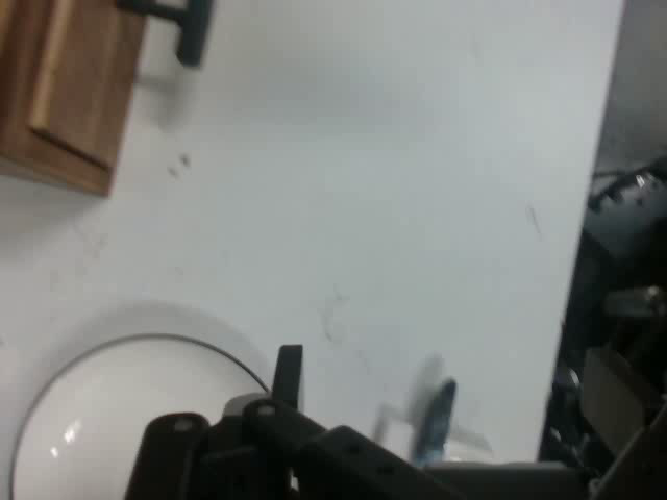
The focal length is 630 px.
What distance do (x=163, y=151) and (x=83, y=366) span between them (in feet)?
0.507

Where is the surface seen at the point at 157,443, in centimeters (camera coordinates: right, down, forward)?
(-3.2, 3.5, 11.5)

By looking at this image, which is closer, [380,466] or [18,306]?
[380,466]

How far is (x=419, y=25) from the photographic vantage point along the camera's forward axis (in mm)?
452

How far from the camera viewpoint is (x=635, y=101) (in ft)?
3.613

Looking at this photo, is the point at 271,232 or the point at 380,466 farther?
the point at 271,232

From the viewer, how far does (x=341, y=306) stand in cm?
43.8

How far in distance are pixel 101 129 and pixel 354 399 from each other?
24.2 centimetres

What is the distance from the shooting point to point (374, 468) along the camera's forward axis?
10.2 cm

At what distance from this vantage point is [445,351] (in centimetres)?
43.8

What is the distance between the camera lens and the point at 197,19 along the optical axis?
37.3 centimetres

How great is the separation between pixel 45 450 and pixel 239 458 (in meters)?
0.361

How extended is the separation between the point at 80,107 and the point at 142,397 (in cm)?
19.6

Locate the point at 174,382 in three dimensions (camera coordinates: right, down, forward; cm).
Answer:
(-10.9, 9.1, 43.2)

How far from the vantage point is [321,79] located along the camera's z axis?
44.8 centimetres

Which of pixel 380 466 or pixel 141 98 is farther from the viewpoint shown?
pixel 141 98

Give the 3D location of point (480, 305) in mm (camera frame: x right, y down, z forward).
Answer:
(102, 39, 440)

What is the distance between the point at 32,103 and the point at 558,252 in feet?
1.116

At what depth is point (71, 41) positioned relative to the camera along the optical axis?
32.9 centimetres

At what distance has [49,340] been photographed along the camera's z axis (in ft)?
1.419

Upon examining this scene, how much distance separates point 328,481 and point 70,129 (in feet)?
0.989
